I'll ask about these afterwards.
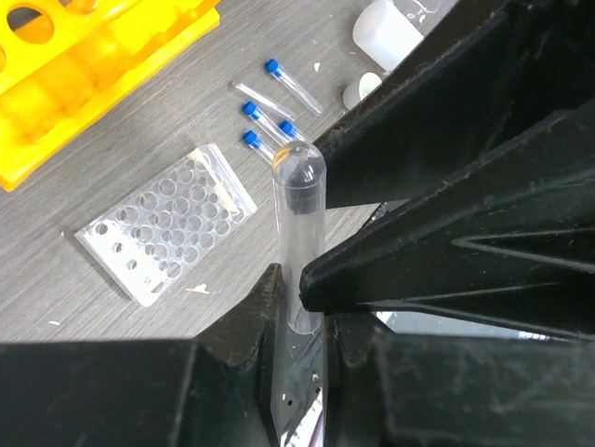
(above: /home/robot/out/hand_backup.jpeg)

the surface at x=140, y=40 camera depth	33.3 cm
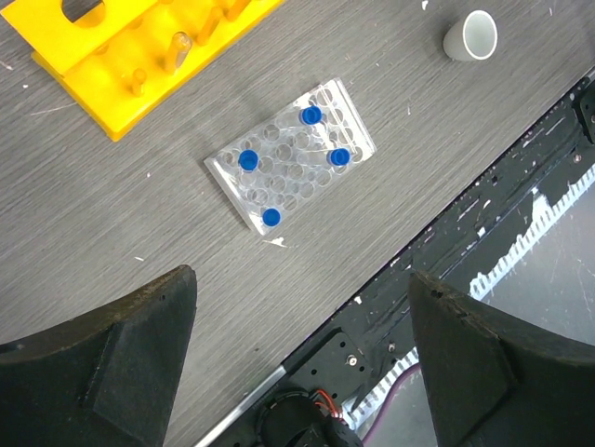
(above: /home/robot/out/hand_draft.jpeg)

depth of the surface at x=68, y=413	7.1 cm
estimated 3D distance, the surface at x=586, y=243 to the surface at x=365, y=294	35.8 cm
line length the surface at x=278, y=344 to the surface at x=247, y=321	4.1 cm
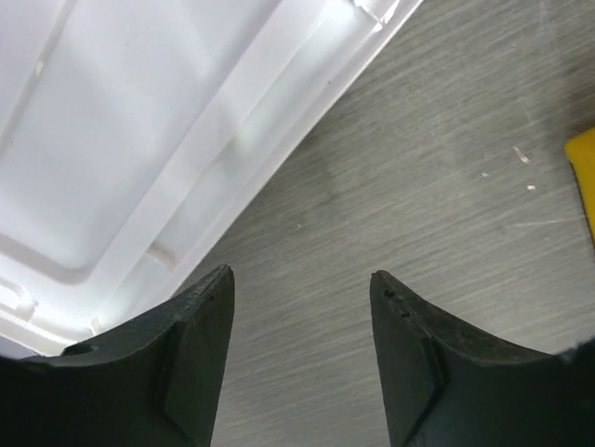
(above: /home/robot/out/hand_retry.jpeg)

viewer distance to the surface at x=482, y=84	15.3 cm
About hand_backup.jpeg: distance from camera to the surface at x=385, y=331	8.6 cm
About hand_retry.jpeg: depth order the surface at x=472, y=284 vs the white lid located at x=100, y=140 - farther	the surface at x=472, y=284
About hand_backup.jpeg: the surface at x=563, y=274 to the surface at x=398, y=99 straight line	6.2 cm
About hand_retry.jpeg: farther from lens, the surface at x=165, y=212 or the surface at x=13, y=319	the surface at x=13, y=319
